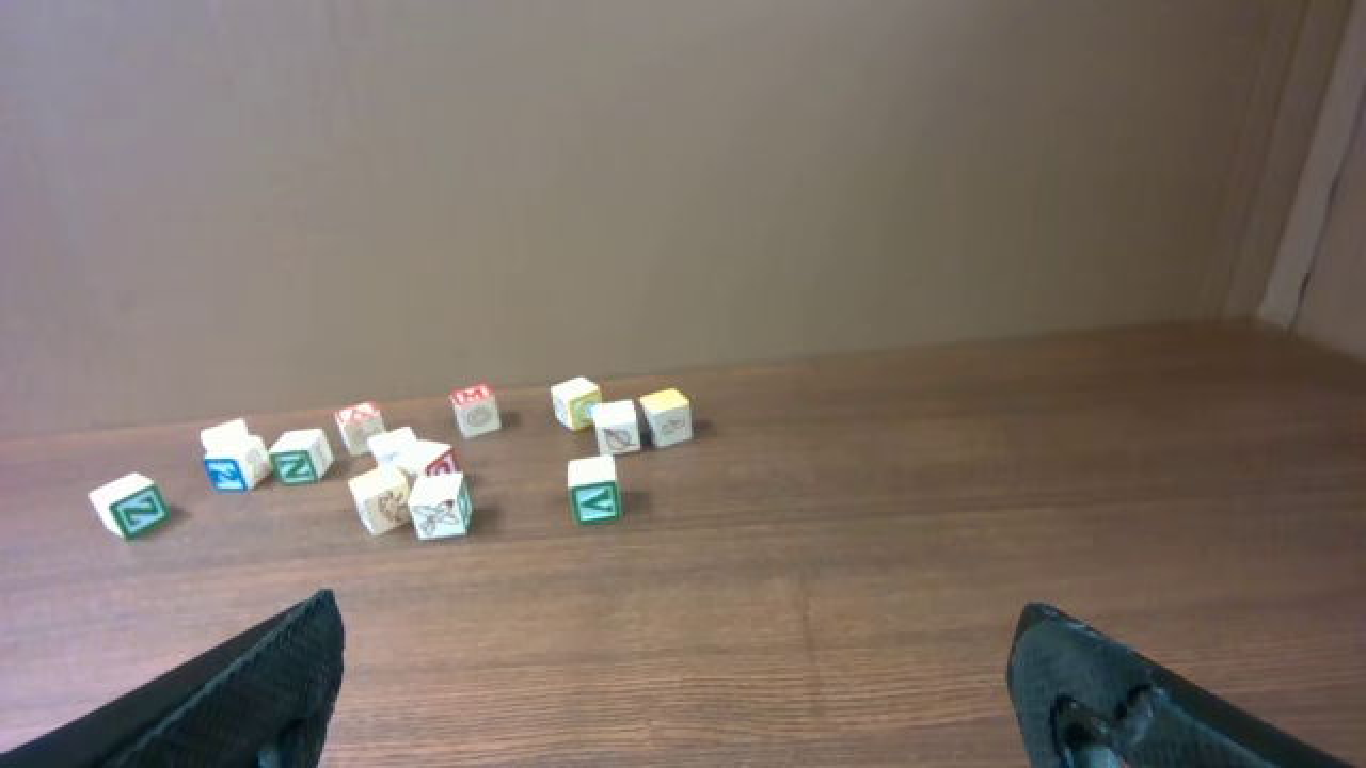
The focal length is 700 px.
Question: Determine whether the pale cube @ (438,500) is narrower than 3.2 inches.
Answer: yes

